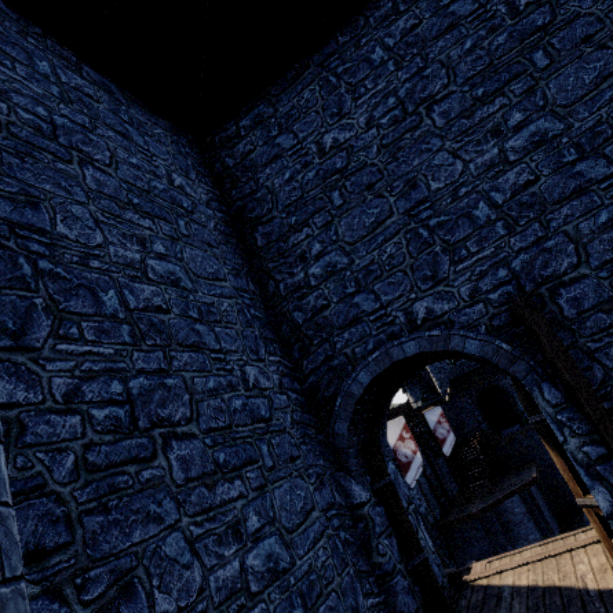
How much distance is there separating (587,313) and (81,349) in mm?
5870

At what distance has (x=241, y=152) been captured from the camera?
8640 mm

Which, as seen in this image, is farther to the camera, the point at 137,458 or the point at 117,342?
the point at 117,342

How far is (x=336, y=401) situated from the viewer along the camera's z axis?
6953mm

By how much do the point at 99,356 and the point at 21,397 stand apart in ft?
2.82

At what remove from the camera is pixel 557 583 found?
609cm

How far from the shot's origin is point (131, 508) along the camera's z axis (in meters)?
3.48

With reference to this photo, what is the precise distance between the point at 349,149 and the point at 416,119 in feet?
3.88

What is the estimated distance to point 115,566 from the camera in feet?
10.3

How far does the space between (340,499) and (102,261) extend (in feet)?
15.0

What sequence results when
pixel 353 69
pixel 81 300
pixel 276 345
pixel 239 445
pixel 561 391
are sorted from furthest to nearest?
pixel 353 69, pixel 276 345, pixel 561 391, pixel 239 445, pixel 81 300

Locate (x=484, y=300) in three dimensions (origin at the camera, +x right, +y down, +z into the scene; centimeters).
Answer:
(250, -8, 624)

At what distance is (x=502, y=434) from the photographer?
35855mm

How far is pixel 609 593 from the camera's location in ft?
17.3

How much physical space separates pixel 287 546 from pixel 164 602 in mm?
1818

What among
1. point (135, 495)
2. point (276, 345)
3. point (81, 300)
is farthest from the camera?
point (276, 345)

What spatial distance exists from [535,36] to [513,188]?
91.3 inches

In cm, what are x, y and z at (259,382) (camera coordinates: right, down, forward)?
(-66, 106, 617)

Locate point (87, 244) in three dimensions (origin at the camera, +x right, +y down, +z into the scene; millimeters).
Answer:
(-2308, -652, 4627)

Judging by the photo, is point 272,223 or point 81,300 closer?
point 81,300

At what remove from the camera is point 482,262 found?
6.33m

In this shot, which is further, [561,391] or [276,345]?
[276,345]

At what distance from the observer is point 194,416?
4664 mm
